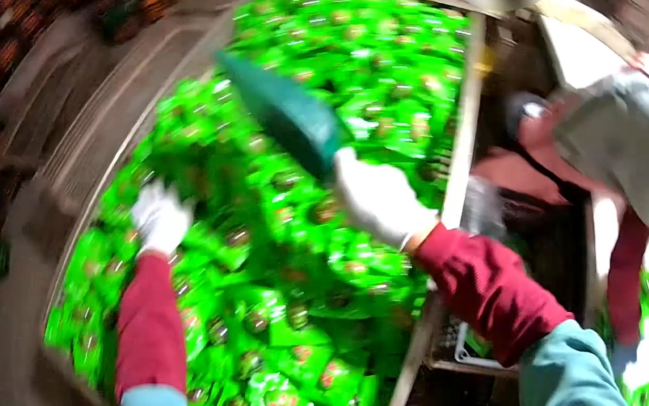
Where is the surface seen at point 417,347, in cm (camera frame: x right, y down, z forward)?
(12.4, 19.0, 38.7)

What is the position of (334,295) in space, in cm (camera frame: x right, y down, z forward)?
(1.4, 13.3, 45.3)

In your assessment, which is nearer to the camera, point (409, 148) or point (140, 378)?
point (140, 378)

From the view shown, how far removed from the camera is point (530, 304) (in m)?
0.275

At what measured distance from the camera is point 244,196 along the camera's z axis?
22.54 inches

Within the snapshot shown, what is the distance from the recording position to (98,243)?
526mm

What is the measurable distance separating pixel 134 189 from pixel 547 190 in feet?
3.016

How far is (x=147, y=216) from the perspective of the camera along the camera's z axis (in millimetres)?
494

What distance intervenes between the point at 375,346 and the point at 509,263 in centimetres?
23.6

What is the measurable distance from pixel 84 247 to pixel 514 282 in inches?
28.82

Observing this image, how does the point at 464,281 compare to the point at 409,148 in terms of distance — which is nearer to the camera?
the point at 464,281

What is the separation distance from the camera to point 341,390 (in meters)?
0.394

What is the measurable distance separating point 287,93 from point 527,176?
61.5cm

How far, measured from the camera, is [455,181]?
18.87 inches

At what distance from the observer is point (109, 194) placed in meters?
0.564

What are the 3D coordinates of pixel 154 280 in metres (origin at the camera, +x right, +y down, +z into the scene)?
(-0.235, 0.103, 0.391)

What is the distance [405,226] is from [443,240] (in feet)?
0.142

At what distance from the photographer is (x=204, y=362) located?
1.400 ft

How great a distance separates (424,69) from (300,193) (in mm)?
355

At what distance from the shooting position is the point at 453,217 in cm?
45.3
